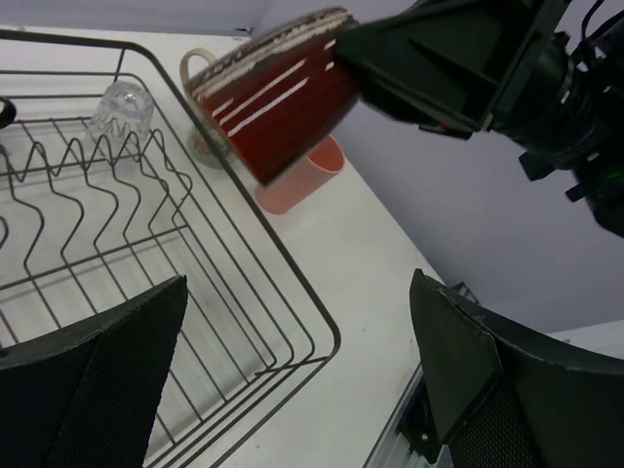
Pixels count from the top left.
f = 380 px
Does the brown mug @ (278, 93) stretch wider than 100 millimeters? nope
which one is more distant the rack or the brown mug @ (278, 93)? the rack
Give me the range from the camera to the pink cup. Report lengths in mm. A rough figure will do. 506 millimeters
